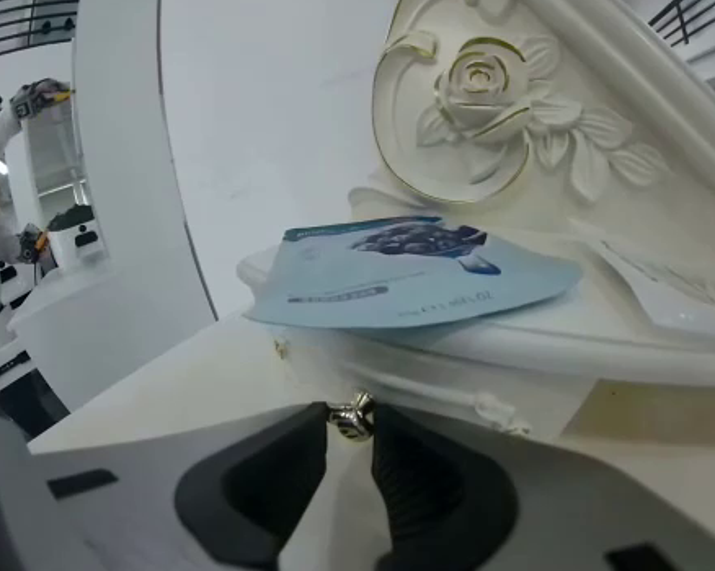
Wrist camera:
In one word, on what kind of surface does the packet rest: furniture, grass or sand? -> Furniture
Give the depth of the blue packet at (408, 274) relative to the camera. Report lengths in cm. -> The blue packet at (408, 274) sits about 9.0 cm away.
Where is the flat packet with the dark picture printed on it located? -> The packet is lying on top of the ornate piece of furniture.
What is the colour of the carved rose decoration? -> Cream white with gold trim
